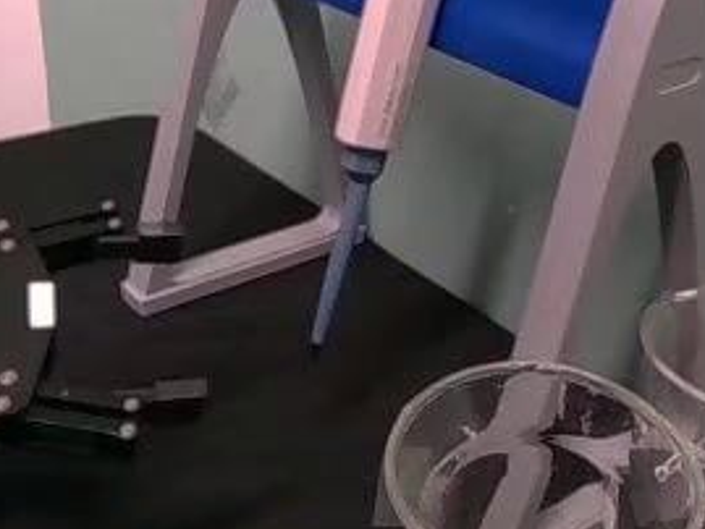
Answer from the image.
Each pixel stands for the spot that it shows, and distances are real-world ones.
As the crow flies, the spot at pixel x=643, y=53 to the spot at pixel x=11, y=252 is 24.5 cm.
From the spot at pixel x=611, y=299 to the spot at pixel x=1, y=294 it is 31.0 cm.
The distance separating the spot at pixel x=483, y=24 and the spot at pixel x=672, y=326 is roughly 15.1 cm.
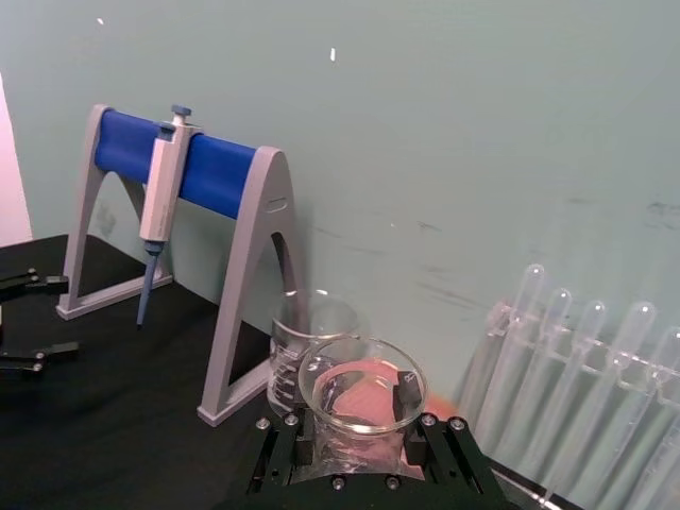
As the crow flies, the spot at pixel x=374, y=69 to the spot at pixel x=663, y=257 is 28.2 cm.
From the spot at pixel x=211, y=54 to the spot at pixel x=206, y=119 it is 7.8 cm.
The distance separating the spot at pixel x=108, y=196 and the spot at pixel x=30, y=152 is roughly 30.3 cm.
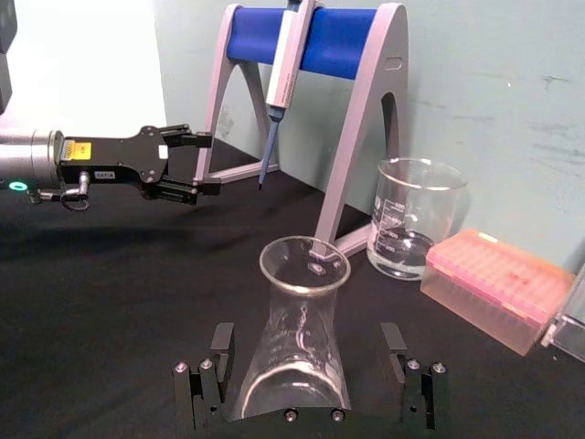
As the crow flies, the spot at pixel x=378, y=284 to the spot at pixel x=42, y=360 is 32.2 cm.
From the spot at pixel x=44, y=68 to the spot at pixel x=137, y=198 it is 57.8 cm.
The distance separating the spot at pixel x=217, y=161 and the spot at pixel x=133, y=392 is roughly 51.3 cm.
